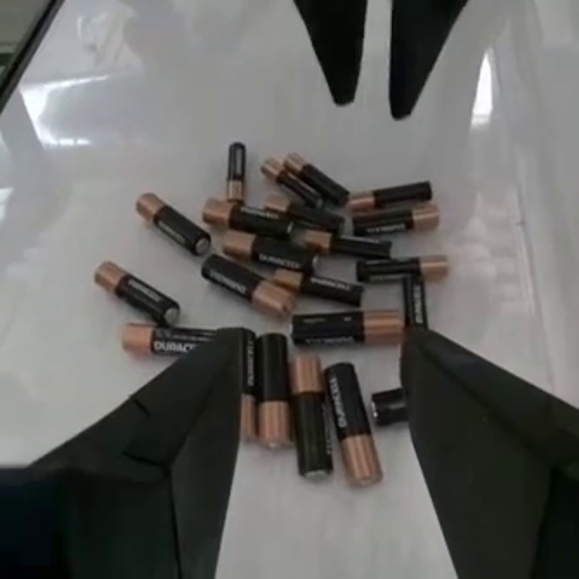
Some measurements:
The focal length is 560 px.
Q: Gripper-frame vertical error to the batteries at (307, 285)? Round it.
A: It's 2 inches down in the gripper's frame.
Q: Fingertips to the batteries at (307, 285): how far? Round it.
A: Looks like 6 inches.
